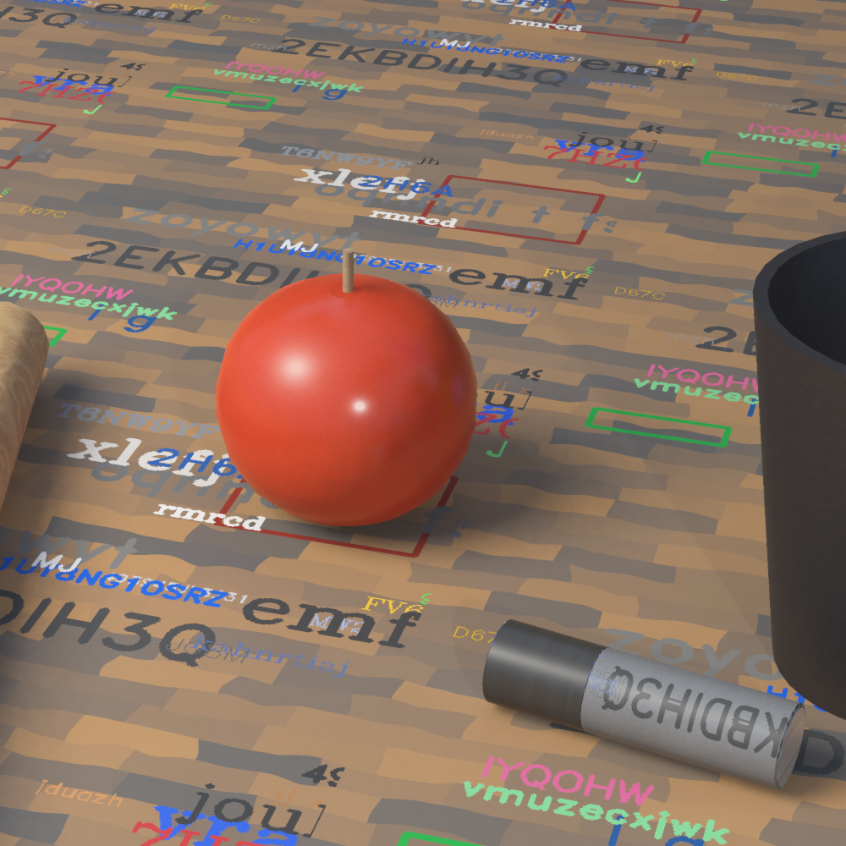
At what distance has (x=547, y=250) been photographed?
717 mm

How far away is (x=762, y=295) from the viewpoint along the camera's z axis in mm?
494

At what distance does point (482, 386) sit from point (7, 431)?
0.437ft

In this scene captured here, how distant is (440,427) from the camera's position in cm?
55.2

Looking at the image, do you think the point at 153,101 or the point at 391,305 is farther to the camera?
the point at 153,101

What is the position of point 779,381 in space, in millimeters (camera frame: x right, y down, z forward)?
(71, -8, 483)

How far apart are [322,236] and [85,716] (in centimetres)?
24.9

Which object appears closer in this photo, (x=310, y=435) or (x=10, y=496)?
(x=310, y=435)

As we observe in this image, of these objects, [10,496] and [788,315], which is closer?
[788,315]

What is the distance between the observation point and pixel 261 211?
2.419 feet

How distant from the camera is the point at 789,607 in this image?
20.11 inches

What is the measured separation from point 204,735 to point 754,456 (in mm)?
178

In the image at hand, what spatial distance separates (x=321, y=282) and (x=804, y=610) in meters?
0.139

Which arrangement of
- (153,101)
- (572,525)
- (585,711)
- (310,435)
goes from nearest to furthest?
(585,711) < (310,435) < (572,525) < (153,101)

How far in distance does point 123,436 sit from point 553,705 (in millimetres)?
163

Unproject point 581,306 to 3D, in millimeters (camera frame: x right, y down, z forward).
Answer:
(45, -33, 685)

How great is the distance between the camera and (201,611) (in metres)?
0.543

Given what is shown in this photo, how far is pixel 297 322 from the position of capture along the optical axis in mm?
551

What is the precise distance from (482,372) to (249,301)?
7.6 cm

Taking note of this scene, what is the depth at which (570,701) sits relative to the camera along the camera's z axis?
497 mm

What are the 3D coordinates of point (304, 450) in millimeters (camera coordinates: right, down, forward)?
(-27, 6, 546)

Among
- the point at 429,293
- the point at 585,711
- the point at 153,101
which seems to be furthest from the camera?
the point at 153,101

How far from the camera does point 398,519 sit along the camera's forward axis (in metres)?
0.580
